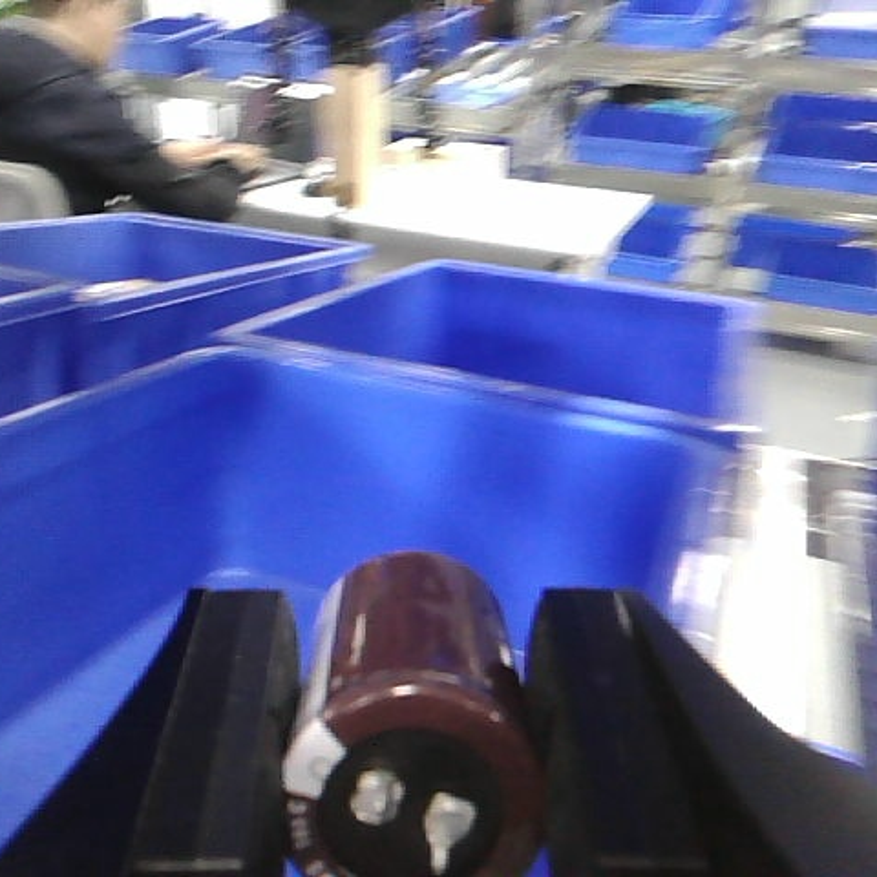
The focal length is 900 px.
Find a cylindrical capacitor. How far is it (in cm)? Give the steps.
Position in the image: (412, 722)
Edge pixels: (302, 714), (525, 714)
Span in pixels = 525 - 302 = 223 px
Physical span ≈ 2.6 cm
Depth = focal length × physical span / span in pixels = 900 × 2.6 / 223 = 10.5 cm
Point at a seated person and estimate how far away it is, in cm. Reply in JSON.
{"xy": [64, 110], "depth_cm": 153.9}
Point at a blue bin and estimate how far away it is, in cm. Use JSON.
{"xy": [44, 547], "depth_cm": 45.0}
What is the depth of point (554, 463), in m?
0.513
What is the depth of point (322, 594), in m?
0.596
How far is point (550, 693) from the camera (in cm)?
9.9
